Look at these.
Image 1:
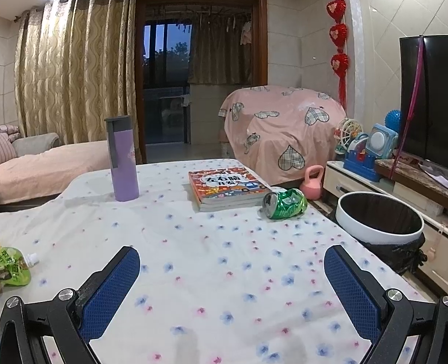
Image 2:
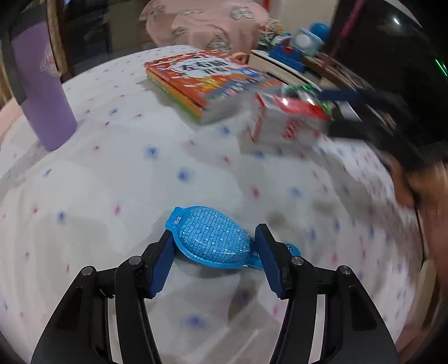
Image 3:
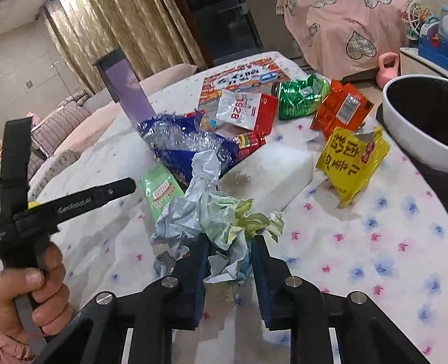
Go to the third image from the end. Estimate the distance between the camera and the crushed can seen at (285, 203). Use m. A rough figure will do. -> 0.4 m
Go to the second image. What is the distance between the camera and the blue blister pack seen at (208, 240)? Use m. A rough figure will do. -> 0.1 m
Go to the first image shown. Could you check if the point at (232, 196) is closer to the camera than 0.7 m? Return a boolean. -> true
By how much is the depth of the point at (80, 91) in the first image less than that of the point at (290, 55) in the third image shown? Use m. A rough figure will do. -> 0.3 m
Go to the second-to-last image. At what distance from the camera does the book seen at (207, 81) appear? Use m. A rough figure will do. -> 0.2 m
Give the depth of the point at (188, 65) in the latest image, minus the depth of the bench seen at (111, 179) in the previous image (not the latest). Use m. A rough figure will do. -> 1.7 m
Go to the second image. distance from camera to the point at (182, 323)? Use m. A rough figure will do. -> 0.1 m
